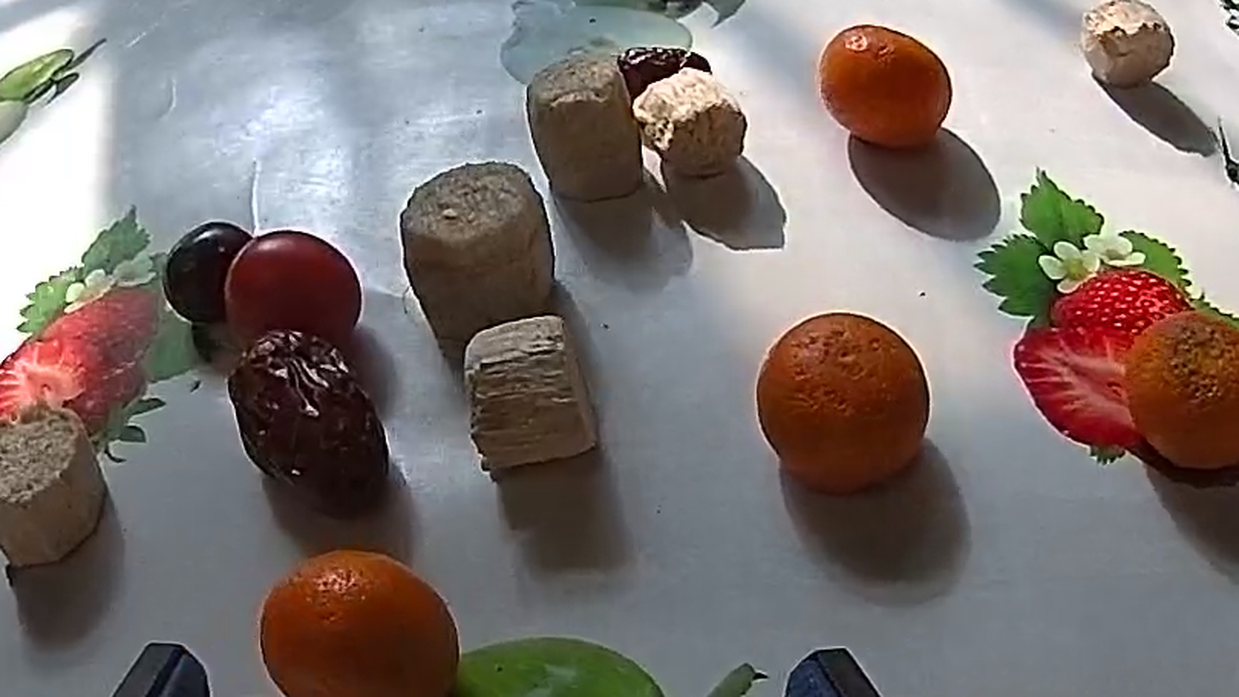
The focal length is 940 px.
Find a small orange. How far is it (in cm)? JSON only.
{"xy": [357, 641], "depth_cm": 14.3}
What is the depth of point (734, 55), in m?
0.265
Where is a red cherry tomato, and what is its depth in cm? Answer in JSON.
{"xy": [293, 290], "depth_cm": 20.5}
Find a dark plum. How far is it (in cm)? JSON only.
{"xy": [204, 271], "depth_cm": 22.7}
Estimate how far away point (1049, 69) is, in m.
0.235
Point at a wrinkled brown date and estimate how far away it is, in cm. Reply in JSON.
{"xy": [305, 405], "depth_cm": 18.2}
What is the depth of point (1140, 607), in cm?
14.1
